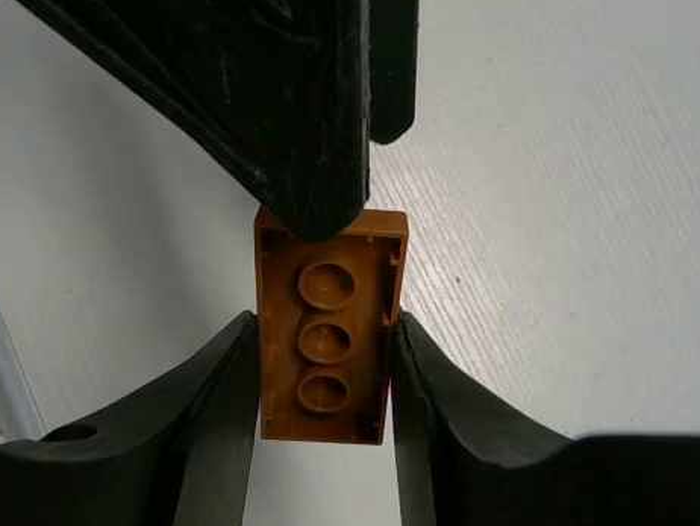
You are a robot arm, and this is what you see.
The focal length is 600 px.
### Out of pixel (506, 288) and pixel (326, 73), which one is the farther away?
pixel (506, 288)

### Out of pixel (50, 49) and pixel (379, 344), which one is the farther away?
pixel (50, 49)

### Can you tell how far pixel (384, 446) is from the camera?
314 mm

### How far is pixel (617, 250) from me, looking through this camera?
338 mm

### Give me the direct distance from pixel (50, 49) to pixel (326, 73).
307 mm

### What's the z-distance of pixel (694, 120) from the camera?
353 mm

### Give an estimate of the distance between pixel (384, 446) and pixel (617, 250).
172 mm

